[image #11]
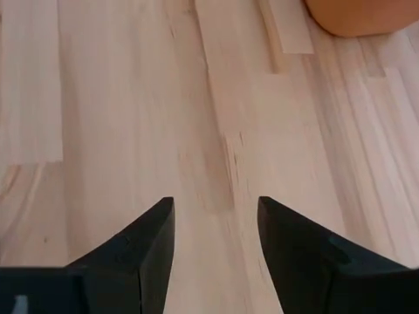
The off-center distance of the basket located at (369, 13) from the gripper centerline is eighteen centimetres right.
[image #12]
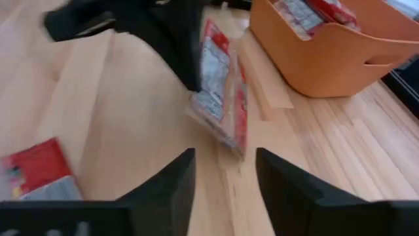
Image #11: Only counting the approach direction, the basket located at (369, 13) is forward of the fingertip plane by twenty-three centimetres.
